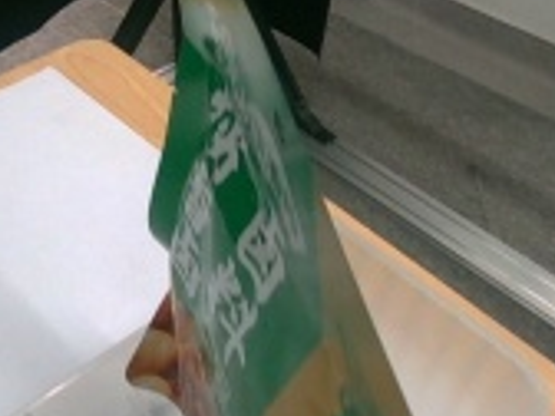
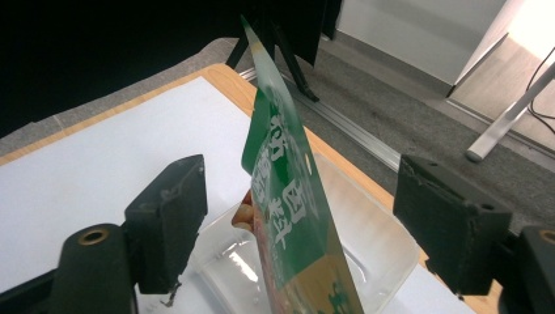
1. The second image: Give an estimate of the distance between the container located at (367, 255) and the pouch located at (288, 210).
16.1 cm
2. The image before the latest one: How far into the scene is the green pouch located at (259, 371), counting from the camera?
17.1 cm
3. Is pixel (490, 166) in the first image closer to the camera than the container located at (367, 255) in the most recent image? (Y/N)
N
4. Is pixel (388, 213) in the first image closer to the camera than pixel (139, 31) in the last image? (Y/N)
N
